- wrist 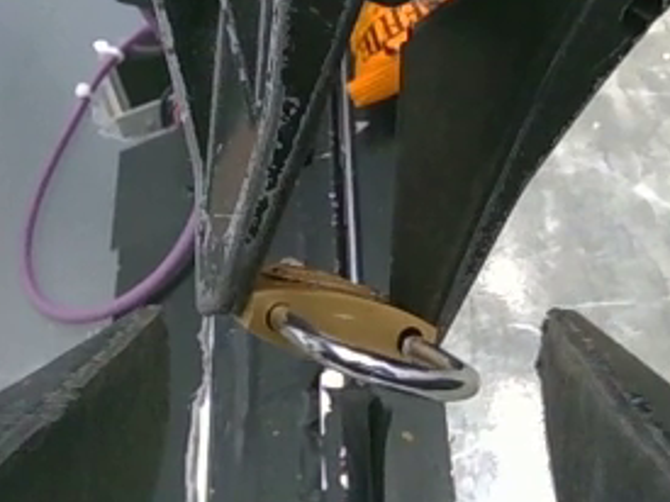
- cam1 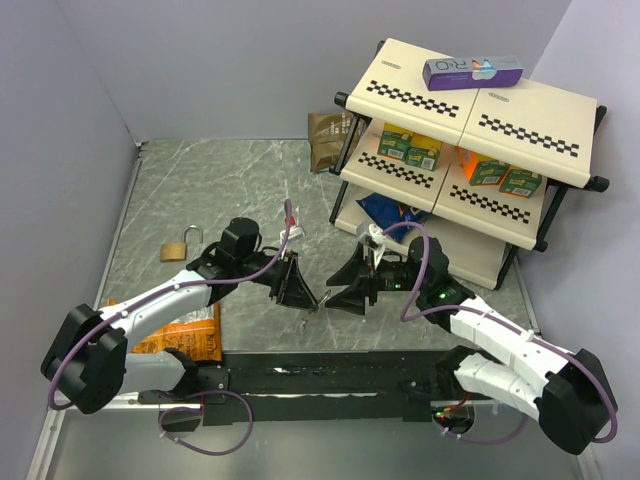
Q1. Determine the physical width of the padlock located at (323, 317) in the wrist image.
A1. 1.5cm

